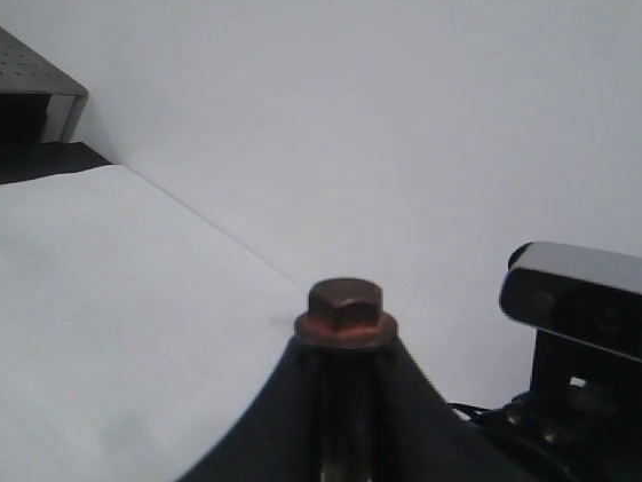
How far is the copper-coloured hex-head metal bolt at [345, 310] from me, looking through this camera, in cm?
10.8 cm

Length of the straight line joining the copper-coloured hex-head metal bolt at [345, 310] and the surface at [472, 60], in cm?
52.1 cm

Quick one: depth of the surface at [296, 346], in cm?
10.9 cm

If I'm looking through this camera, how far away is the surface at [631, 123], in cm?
52.4 cm

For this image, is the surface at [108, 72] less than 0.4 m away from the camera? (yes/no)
No

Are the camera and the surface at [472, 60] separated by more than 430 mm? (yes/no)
Yes

